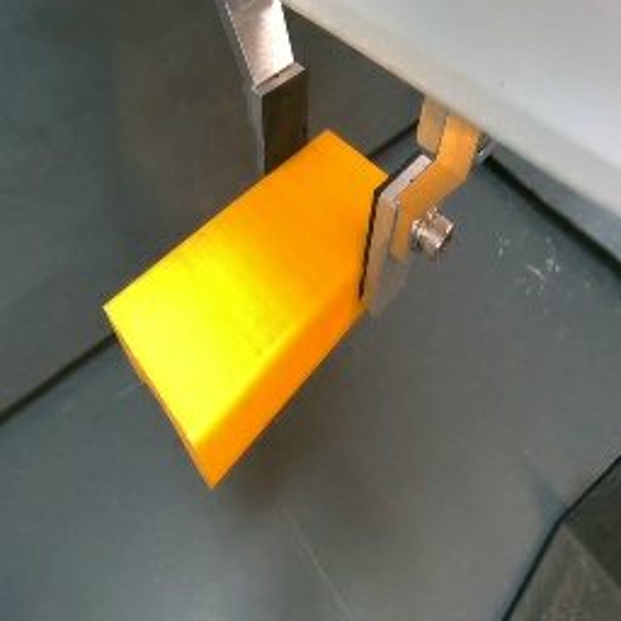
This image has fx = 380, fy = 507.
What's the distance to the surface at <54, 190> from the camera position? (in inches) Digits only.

7.7

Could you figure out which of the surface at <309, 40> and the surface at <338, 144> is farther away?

surface at <309, 40>

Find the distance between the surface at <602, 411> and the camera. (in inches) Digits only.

8.6

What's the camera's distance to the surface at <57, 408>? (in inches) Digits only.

8.0

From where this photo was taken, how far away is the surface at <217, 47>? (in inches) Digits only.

9.0

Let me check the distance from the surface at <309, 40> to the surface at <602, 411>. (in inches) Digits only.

9.9

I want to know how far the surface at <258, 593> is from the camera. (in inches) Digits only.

6.7

